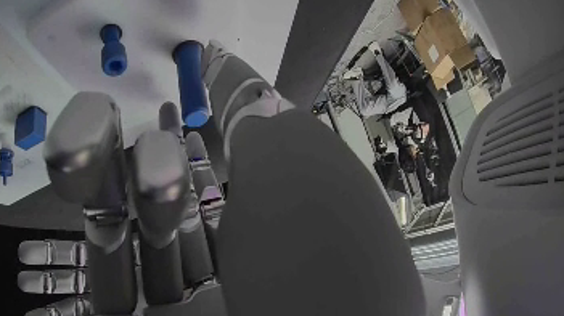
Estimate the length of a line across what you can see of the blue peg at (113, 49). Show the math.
True size ≈ 2.3 cm
Edge pixels: (112, 24), (115, 75)
Size in pixels = √((115 - 112)² + (75 - 24)²) = 51 px
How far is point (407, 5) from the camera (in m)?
1.584
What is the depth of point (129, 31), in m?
0.100
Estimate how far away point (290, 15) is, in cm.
14.6
